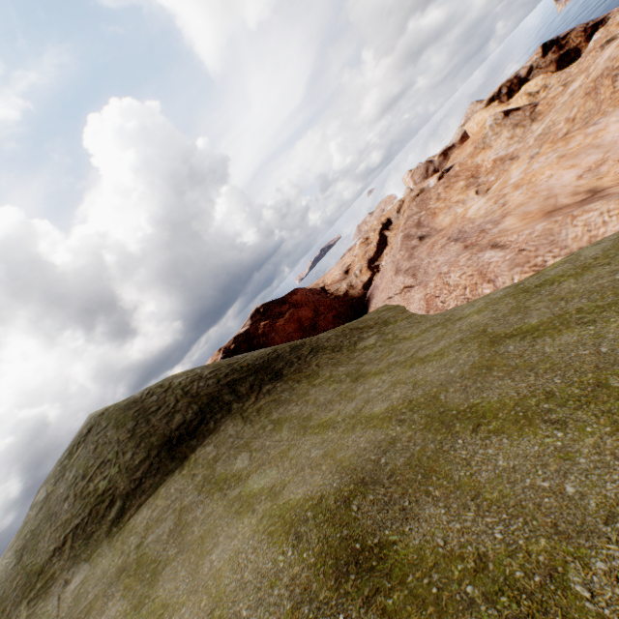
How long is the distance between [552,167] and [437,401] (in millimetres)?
17240

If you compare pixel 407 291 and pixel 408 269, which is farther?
pixel 408 269

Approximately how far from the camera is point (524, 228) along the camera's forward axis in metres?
13.6

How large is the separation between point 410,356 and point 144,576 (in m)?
10.6

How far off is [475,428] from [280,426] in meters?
8.65

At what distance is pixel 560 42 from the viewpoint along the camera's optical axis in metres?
60.2

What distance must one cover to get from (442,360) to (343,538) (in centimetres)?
579

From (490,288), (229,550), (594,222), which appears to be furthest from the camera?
(490,288)

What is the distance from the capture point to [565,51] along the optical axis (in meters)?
59.5

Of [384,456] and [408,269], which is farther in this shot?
[408,269]

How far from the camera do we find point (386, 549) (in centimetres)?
423

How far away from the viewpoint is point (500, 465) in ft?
15.0

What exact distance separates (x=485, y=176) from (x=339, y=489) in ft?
107

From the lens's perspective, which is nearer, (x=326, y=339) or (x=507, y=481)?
(x=507, y=481)

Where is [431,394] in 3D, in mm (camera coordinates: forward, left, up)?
(7395, -2923, -2022)

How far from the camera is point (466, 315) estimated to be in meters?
11.9

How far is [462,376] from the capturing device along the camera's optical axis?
7.35 m

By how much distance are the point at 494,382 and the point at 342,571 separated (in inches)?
179

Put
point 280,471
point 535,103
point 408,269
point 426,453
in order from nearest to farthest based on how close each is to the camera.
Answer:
point 426,453 < point 280,471 < point 408,269 < point 535,103

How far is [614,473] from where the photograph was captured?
11.5 feet

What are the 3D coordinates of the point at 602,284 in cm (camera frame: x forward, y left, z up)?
(743, -703, 59)

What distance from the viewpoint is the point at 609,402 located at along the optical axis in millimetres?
4402

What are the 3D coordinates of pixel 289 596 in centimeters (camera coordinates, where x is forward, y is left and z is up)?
(418, 27, -387)
